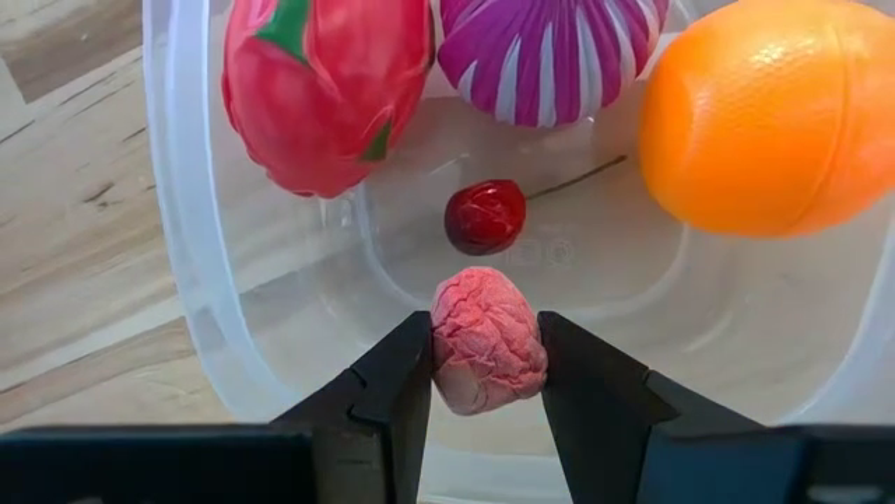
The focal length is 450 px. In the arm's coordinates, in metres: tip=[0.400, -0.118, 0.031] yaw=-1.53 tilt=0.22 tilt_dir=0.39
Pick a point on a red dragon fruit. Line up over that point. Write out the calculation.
Red dragon fruit: pixel (325, 86)
Spot straight below the gripper: (492, 335)
Error right in the image ≈ -0.035 m
Error up in the image ≈ 0.056 m
Image right, in the arm's axes = (cos(yaw), sin(yaw)) = (cos(-1.53), sin(-1.53)) = (0.041, -0.999)
Image up, in the arm's axes = (-sin(yaw), cos(yaw)) = (0.999, 0.041)
Move = error right × image right + error up × image up = -0.035 × (0.041, -0.999) + 0.056 × (0.999, 0.041) = (0.055, 0.037) m
Goal = tip + move = (0.400, -0.118) + (0.055, 0.037) = (0.455, -0.081) m
Length of the move = √(0.055² + 0.037²) = 0.066 m
Already lined up (within 0.02 m)? 0.066 ≥ 0.02, so no
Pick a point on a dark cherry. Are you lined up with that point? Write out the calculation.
Dark cherry: pixel (487, 217)
Spot straight below the gripper: (492, 335)
Error right in the image ≈ -0.002 m
Error up in the image ≈ 0.028 m
Image right, in the arm's axes = (cos(yaw), sin(yaw)) = (cos(-1.53), sin(-1.53)) = (0.041, -0.999)
Image up, in the arm's axes = (-sin(yaw), cos(yaw)) = (0.999, 0.041)
Move = error right × image right + error up × image up = -0.002 × (0.041, -0.999) + 0.028 × (0.999, 0.041) = (0.028, 0.003) m
Goal = tip + move = (0.400, -0.118) + (0.028, 0.003) = (0.428, -0.115) m
Length of the move = √(0.028² + 0.003²) = 0.028 m
Lined up (within 0.02 m)? 0.028 ≥ 0.02, so no
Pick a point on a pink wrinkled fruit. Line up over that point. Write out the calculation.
Pink wrinkled fruit: pixel (487, 343)
Spot straight below the gripper: (492, 335)
Error right in the image ≈ -0.002 m
Error up in the image ≈ 0.004 m
Image right, in the arm's axes = (cos(yaw), sin(yaw)) = (cos(-1.53), sin(-1.53)) = (0.041, -0.999)
Image up, in the arm's axes = (-sin(yaw), cos(yaw)) = (0.999, 0.041)
Move = error right × image right + error up × image up = -0.002 × (0.041, -0.999) + 0.004 × (0.999, 0.041) = (0.004, 0.002) m
Goal = tip + move = (0.400, -0.118) + (0.004, 0.002) = (0.404, -0.116) m
Length of the move = √(0.004² + 0.002²) = 0.004 m
Already lined up (within 0.02 m)? 0.004 < 0.02, so yes
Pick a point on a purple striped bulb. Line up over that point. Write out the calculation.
Purple striped bulb: pixel (550, 56)
Spot straight below the gripper: (492, 335)
Error right in the image ≈ 0.010 m
Error up in the image ≈ 0.061 m
Image right, in the arm's axes = (cos(yaw), sin(yaw)) = (cos(-1.53), sin(-1.53)) = (0.041, -0.999)
Image up, in the arm's axes = (-sin(yaw), cos(yaw)) = (0.999, 0.041)
Move = error right × image right + error up × image up = 0.010 × (0.041, -0.999) + 0.061 × (0.999, 0.041) = (0.061, -0.007) m
Goal = tip + move = (0.400, -0.118) + (0.061, -0.007) = (0.461, -0.125) m
Length of the move = √(0.061² + (-0.007)²) = 0.061 m
Already lined up (within 0.02 m)? 0.061 ≥ 0.02, so no
